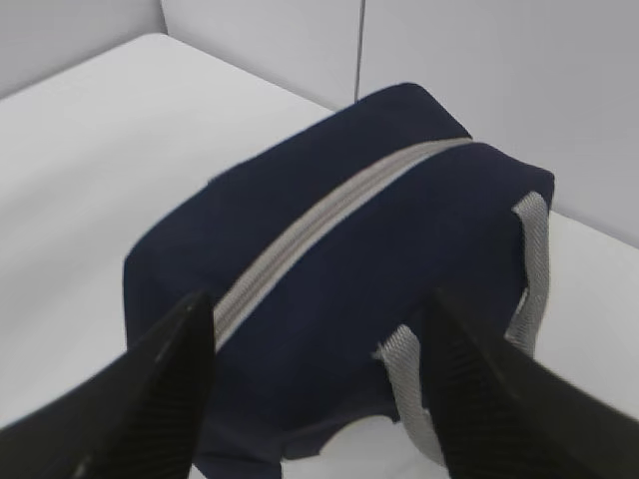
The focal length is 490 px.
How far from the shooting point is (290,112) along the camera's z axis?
0.633 metres

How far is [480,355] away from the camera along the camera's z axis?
0.285 ft

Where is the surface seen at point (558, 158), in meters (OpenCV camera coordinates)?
(0.227, -0.060, 0.472)

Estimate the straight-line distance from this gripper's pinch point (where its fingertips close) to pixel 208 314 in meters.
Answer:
0.027

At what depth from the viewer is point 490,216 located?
20.5 cm

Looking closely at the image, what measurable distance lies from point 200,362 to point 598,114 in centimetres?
43.1

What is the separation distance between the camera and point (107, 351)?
1.313ft

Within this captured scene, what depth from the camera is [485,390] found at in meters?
0.081

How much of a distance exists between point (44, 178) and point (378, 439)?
455 millimetres

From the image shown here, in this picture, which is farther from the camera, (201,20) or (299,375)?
(201,20)

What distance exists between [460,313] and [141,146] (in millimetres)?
557

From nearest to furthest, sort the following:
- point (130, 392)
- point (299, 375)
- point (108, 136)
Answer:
1. point (130, 392)
2. point (299, 375)
3. point (108, 136)

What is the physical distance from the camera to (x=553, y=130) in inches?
18.07

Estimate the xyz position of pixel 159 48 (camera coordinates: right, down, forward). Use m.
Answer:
(-0.249, -0.264, 0.754)

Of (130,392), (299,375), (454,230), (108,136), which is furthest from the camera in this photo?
(108,136)

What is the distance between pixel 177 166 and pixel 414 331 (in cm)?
44.6

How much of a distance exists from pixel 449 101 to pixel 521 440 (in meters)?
0.487

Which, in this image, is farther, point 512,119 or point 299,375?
point 512,119

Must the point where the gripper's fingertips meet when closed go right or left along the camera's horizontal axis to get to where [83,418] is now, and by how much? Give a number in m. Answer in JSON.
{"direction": "left", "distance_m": 0.032}

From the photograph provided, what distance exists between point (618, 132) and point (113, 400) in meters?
0.461

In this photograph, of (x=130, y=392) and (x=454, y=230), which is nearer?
(x=130, y=392)

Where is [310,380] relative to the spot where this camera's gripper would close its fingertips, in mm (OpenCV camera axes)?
(-3, 27, 40)

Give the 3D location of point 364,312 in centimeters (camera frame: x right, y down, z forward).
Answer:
(1.5, 3.2, 17.3)

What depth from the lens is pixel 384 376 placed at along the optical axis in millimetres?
178

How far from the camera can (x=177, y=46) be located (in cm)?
75.8

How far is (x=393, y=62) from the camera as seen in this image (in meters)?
0.533

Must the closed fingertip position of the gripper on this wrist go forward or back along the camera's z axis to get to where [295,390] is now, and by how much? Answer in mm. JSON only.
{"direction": "forward", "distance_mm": 39}
